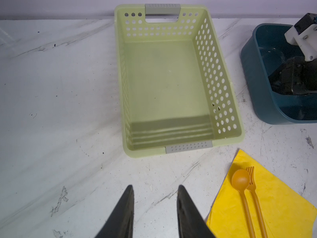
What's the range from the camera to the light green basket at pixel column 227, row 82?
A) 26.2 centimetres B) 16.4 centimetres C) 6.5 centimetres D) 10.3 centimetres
A
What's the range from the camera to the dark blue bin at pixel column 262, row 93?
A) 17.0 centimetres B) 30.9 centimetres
B
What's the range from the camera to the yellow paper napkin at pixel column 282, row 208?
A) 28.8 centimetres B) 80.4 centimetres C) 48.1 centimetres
A
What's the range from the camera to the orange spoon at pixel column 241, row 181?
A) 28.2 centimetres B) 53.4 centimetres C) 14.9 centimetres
A
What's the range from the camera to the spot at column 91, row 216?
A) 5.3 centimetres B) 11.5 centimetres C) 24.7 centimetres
C
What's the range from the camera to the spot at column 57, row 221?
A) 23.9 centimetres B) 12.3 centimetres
A
